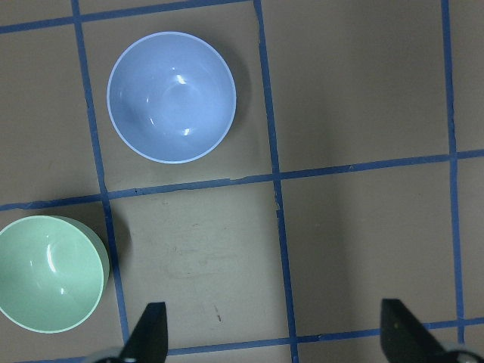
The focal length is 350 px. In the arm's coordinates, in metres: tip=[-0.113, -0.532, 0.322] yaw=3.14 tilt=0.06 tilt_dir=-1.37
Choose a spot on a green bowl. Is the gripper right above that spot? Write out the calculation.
Green bowl: at (54, 262)
Spot straight below the gripper: (257, 211)
Offset right in the picture ≈ -0.288 m
Offset up in the picture ≈ -0.067 m
Picture right, in the arm's axes = (cos(yaw), sin(yaw)) = (cos(3.14), sin(3.14)) = (-1.000, 0.002)
Picture up, in the arm's axes = (-sin(yaw), cos(yaw)) = (-0.002, -1.000)
Move = offset right · picture right + offset up · picture up = -0.288 · (-1.000, 0.002) + (-0.067) · (-0.002, -1.000) = (0.288, 0.066) m
Target = tip + move = (-0.113, -0.532) + (0.288, 0.066) = (0.175, -0.466) m
Length of the move = √(0.288² + 0.066²) = 0.295 m
Lined up (within 0.02 m)? 0.295 ≥ 0.02, so no
